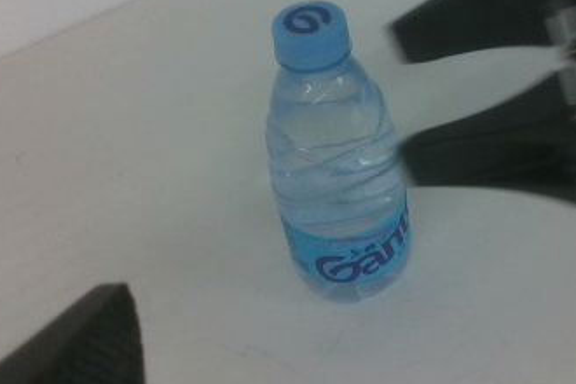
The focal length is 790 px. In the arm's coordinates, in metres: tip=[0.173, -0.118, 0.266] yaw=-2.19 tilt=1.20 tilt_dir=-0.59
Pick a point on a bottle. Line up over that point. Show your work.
Bottle: at (336, 171)
Going straight down, the gripper lands: below the image
Error right in the image ≈ -0.029 m
Error up in the image ≈ 0.180 m
Image right, in the arm's axes = (cos(yaw), sin(yaw)) = (cos(-2.19), sin(-2.19)) = (-0.580, -0.814)
Image up, in the arm's axes = (-sin(yaw), cos(yaw)) = (0.814, -0.580)
Move = error right × image right + error up × image up = -0.029 × (-0.580, -0.814) + 0.180 × (0.814, -0.580) = (0.163, -0.081) m
Target = tip + move = (0.173, -0.118) + (0.163, -0.081) = (0.336, -0.199) m
Distance to move = √(0.163² + (-0.081)²) = 0.182 m
Already lined up (within 0.02 m)? 0.182 ≥ 0.02, so no
